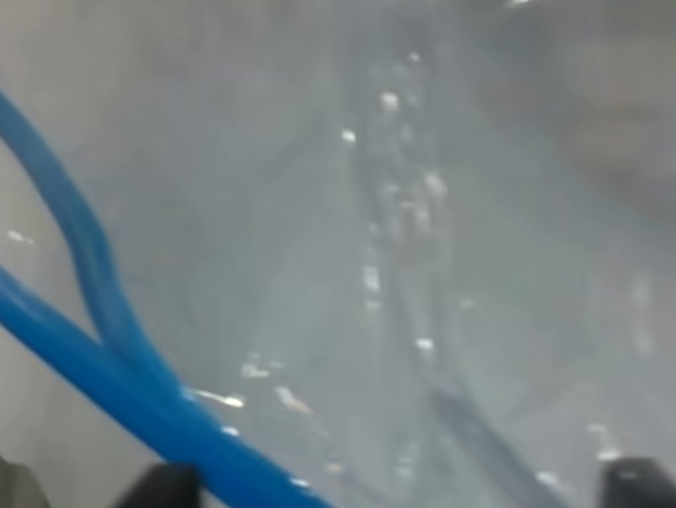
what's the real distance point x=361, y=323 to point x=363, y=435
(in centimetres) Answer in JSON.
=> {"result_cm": 2.8}
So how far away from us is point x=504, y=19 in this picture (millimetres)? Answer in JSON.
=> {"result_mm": 205}
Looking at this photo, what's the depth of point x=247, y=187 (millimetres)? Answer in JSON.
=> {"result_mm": 301}
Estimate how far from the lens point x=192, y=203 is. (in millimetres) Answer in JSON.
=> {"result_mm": 333}
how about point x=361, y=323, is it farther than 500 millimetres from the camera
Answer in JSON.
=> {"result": false}
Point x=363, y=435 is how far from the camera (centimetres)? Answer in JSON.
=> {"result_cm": 25.2}
